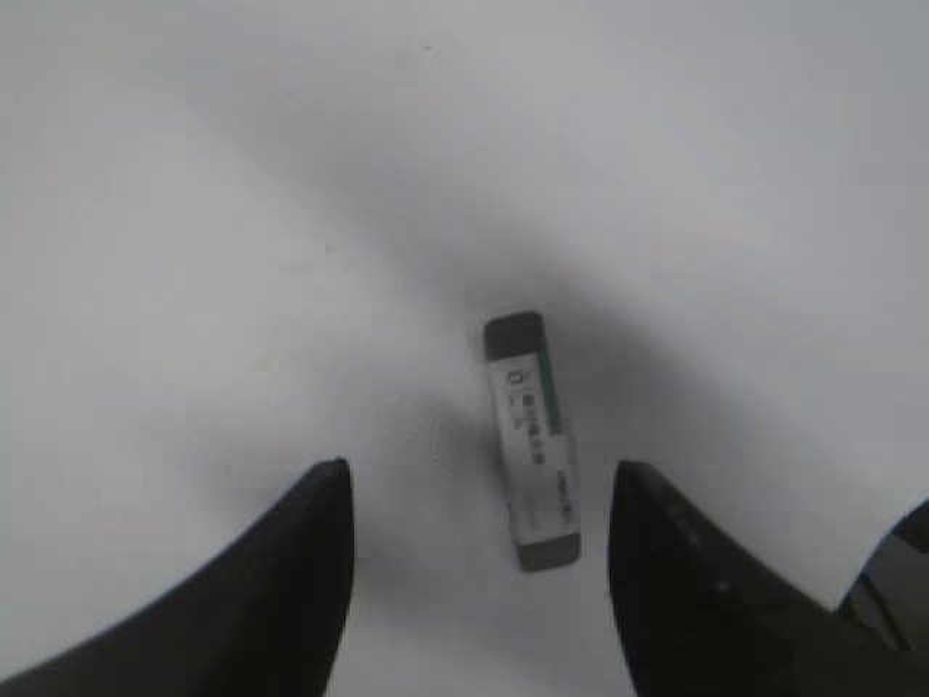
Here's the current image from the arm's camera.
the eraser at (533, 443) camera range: 7 inches.
